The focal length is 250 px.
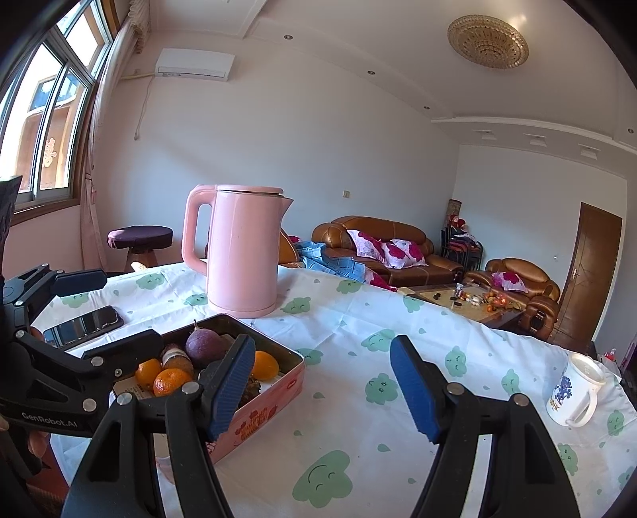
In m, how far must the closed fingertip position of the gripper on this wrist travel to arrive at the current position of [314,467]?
0.144

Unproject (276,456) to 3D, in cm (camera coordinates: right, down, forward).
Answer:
(-4.2, 16.7, 17.7)

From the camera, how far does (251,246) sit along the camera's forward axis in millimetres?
392

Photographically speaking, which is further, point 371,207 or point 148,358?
point 371,207

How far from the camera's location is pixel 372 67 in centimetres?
219.4

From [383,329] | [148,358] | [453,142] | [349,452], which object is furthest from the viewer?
[453,142]

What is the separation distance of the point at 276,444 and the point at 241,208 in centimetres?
33.3

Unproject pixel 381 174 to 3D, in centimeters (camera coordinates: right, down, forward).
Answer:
(83.2, -139.0, 314.3)

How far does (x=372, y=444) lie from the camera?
204mm

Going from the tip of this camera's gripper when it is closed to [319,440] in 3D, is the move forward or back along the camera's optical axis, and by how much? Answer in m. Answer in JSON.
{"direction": "forward", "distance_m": 0.073}

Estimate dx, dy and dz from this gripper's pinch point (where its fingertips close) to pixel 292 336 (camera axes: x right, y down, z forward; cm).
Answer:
(-4.8, 6.2, 25.1)

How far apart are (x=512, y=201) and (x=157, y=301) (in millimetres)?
4657

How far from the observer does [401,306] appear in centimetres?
44.9

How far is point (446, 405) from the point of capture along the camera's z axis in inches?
2.76

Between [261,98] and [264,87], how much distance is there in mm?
143

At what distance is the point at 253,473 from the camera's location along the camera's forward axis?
0.153 metres

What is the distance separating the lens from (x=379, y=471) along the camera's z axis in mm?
170

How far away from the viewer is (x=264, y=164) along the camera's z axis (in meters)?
2.348

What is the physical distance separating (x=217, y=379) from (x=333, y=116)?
3.127 metres

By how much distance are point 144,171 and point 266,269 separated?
2.285m

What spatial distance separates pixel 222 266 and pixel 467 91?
360.3 centimetres

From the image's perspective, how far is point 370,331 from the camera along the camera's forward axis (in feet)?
1.390

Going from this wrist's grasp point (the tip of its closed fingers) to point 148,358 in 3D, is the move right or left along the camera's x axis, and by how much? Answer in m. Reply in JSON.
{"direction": "left", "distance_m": 0.097}

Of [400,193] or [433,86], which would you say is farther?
[400,193]

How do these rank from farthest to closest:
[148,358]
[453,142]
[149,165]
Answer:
[453,142]
[149,165]
[148,358]

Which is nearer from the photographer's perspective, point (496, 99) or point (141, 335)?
point (141, 335)

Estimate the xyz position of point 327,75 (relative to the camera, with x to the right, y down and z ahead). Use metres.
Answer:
(0.077, -2.439, 2.267)
